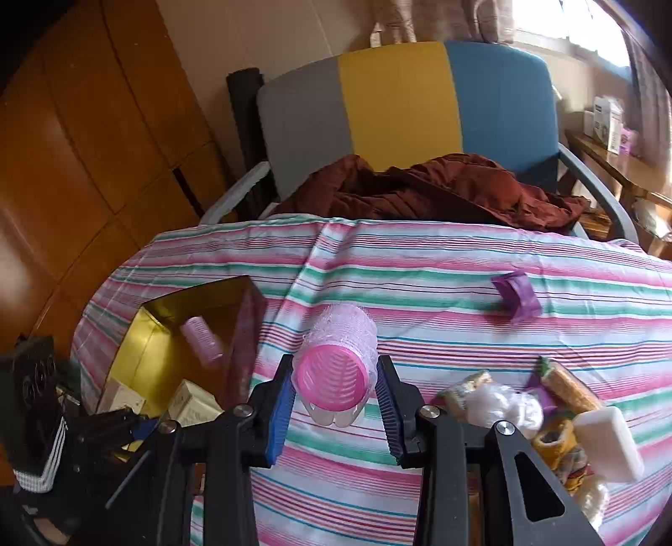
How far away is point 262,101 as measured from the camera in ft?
2.644

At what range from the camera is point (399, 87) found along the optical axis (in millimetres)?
618

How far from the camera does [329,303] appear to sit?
33.0 cm

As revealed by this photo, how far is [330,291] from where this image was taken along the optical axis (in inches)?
13.59

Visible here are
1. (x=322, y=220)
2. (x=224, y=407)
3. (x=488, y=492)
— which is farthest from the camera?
(x=322, y=220)

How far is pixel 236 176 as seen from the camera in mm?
1384

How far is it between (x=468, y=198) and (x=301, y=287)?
1.166 feet

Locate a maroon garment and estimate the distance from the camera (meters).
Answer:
(424,189), 0.453 meters

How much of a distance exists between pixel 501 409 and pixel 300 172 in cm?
101.5

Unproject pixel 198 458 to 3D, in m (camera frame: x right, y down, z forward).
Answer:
(-0.043, 0.051, 0.060)

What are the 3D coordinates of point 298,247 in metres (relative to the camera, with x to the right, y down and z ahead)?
(-0.062, -0.080, 0.433)

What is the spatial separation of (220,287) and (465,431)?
0.357 meters

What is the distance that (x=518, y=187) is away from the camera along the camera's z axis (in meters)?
0.397

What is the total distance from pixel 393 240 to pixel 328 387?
0.321 metres

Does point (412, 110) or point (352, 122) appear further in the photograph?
point (352, 122)

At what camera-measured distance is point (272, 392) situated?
0.291 feet

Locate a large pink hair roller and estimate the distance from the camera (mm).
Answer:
[338,367], 100 mm

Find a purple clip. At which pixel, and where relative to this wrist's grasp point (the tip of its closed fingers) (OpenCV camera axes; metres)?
[517, 295], offset (0.201, -0.035, 0.105)

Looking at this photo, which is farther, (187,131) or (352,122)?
(187,131)

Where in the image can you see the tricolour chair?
(399, 101)

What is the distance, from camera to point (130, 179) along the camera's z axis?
0.783 metres
